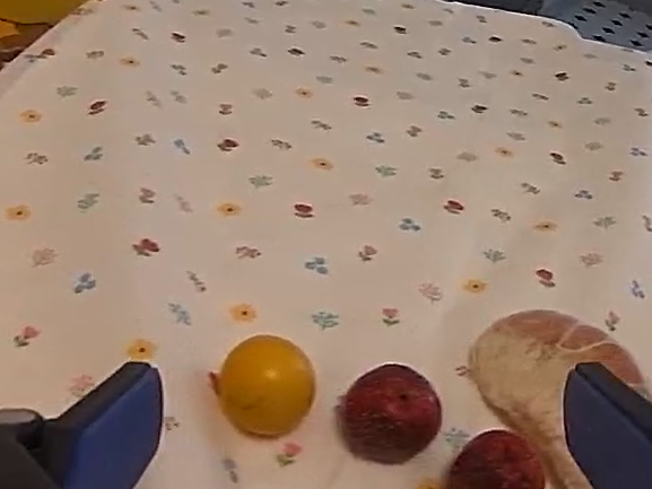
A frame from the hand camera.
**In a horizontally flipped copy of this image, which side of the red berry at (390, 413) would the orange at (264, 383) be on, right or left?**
right

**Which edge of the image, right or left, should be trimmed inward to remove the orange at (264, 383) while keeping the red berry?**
left

